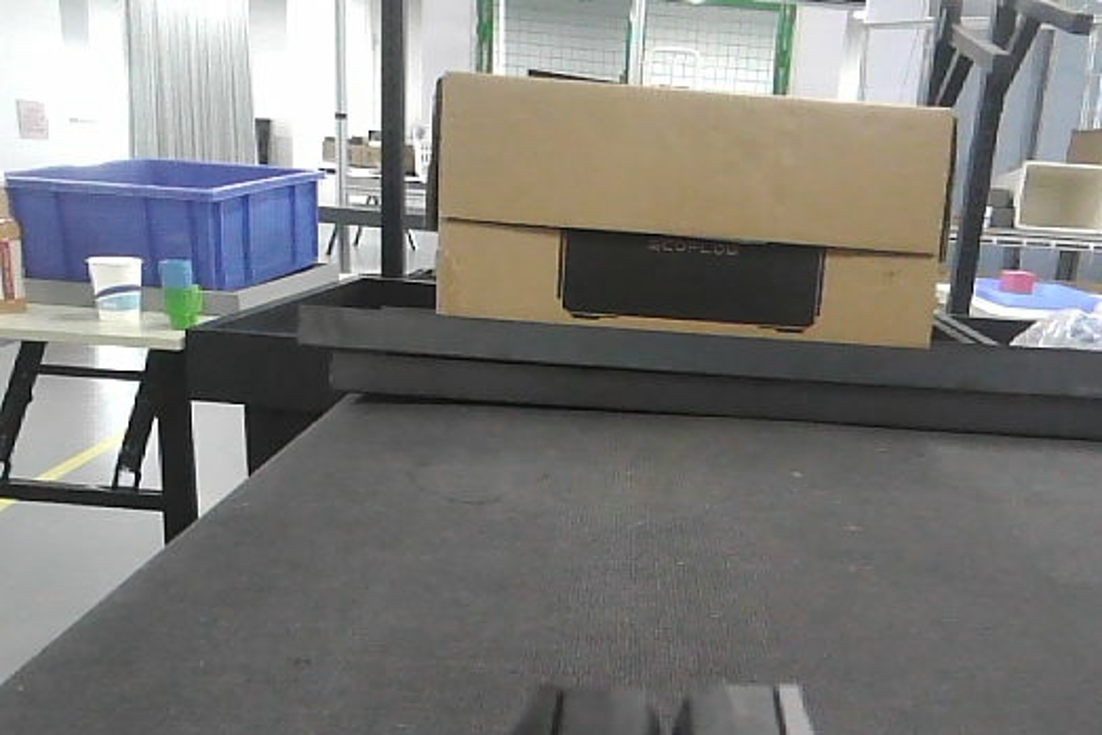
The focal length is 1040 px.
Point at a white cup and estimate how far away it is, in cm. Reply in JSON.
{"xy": [119, 283], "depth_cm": 136.3}
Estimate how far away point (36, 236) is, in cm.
143.5
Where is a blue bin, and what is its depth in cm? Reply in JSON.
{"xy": [156, 215], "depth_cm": 143.1}
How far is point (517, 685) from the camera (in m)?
0.469
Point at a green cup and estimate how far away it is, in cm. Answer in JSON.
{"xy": [184, 304], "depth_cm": 131.7}
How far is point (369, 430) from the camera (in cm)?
84.9
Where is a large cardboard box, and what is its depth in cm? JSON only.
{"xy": [694, 213], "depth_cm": 92.4}
